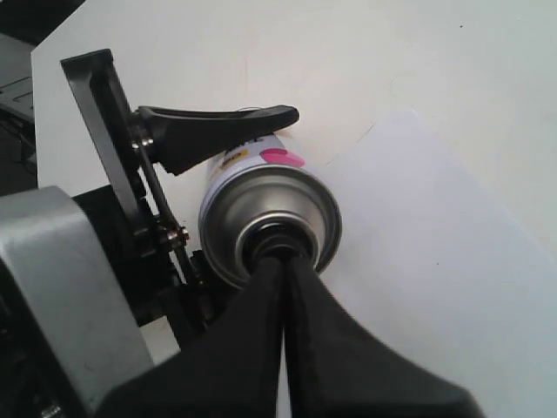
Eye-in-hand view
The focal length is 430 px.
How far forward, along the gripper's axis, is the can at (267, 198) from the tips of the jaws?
0.060 metres
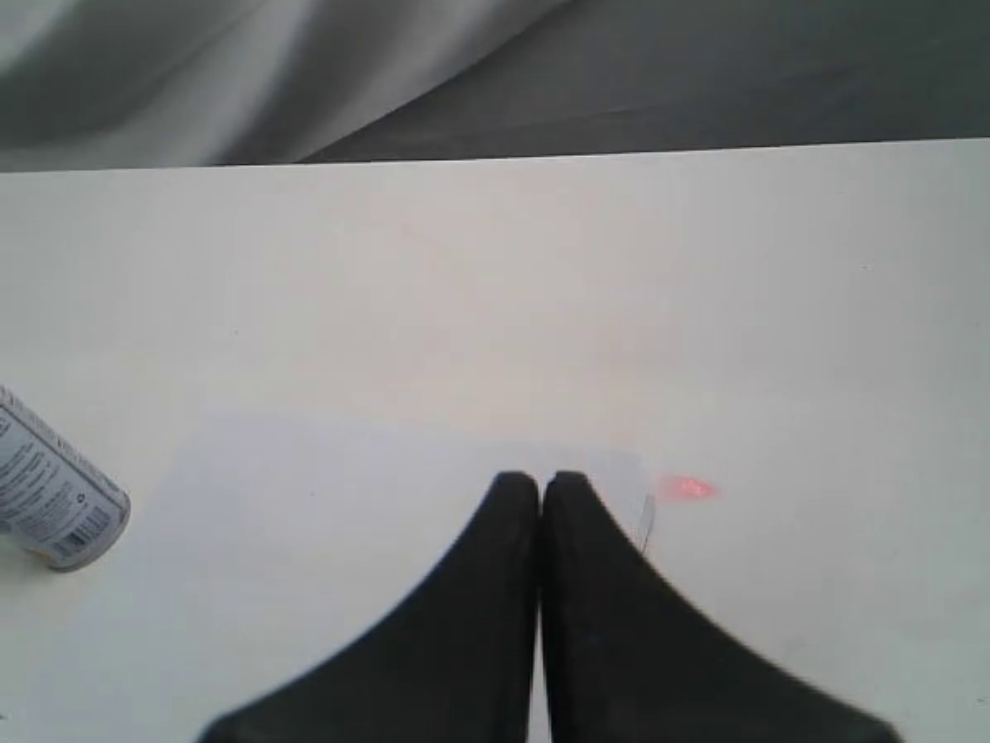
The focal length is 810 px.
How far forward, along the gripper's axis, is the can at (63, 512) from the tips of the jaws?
0.313 metres
